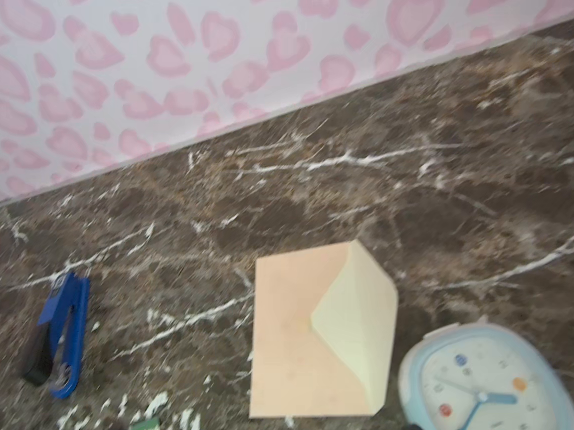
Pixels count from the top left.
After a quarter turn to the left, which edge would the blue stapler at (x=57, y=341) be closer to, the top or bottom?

Bottom.

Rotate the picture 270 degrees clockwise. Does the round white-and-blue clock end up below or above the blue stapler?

Above.

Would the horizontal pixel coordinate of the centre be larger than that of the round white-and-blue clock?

No.

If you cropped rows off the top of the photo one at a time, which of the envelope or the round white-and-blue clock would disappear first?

The envelope.

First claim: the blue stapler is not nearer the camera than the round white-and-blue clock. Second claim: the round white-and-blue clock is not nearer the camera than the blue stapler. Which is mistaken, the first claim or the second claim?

The second claim.

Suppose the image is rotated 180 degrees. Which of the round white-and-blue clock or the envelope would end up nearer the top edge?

The round white-and-blue clock.

